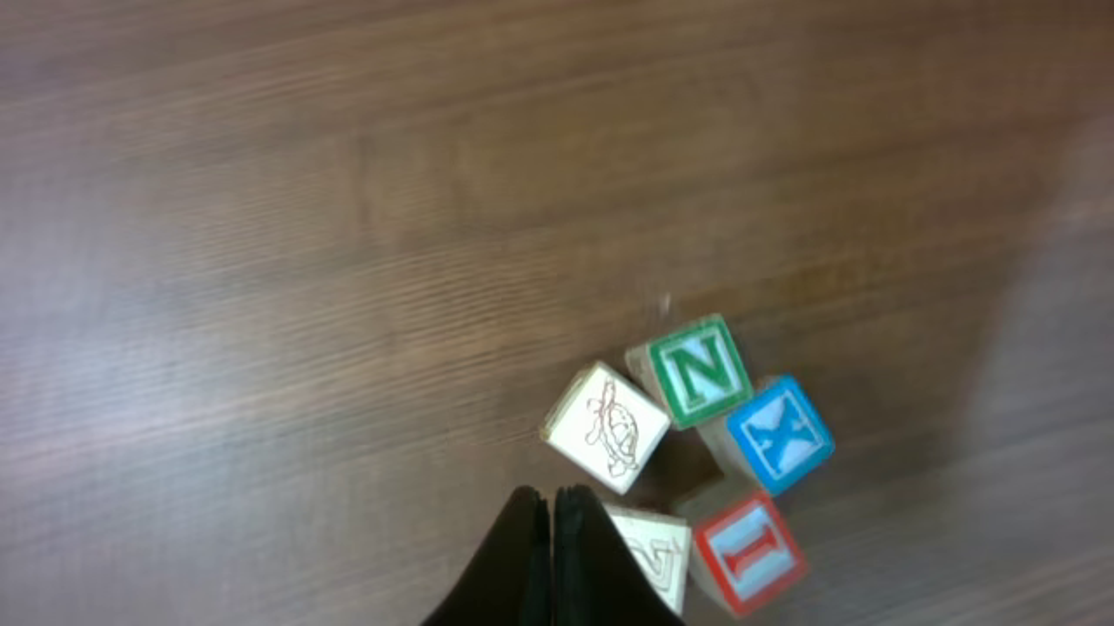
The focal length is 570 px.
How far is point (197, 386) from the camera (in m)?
0.196
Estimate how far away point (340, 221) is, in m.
0.212
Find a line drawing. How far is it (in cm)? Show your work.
Location: (613, 432)
Endpoints: (593, 398), (632, 470)
Size in pixels = sqrt((632 - 593)^2 + (470 - 398)^2) = 82 px
Actual size ≈ 2.6 cm
Distance = focal length * actual size / size in pixels = 570 * 2.6 / 82 = 18.1 cm
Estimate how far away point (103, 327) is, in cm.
19.5
